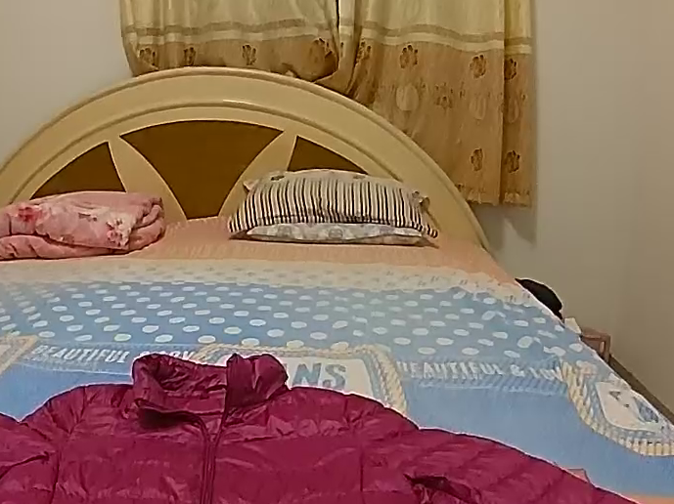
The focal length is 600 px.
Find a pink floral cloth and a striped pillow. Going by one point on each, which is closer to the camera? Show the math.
Pink floral cloth: pixel (87, 223), depth ≈ 153.6 cm
Striped pillow: pixel (305, 196), depth ≈ 176.0 cm
Depths: 153.6 < 176.0
Closer: pink floral cloth
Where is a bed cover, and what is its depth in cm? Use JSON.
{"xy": [429, 333], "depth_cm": 102.2}
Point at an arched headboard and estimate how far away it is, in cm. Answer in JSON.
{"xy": [185, 135], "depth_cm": 193.7}
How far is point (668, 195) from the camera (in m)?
1.65
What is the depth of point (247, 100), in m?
1.89
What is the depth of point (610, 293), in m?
2.06
